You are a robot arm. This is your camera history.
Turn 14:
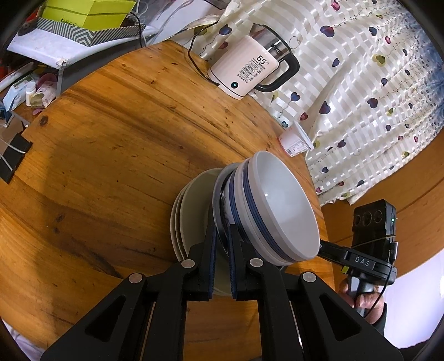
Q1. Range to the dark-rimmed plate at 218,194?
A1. It's 137 mm away.

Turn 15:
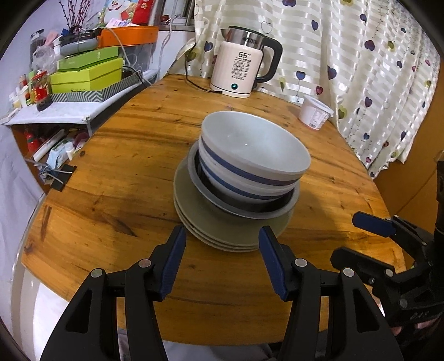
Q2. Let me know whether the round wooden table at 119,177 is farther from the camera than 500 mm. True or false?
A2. false

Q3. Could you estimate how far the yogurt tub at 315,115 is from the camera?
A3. About 451 mm.

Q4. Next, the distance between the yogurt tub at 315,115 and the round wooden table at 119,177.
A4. Estimated: 548 mm.

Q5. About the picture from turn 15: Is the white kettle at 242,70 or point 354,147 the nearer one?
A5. The white kettle at 242,70 is closer to the camera.

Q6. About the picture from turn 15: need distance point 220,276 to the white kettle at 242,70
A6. Roughly 523 mm in a straight line.

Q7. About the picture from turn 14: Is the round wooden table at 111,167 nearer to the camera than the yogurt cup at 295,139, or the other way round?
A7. The round wooden table, I think.

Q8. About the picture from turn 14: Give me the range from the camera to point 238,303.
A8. Maybe 174 mm.

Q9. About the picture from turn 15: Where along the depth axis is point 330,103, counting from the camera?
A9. Somewhere near 592 mm.

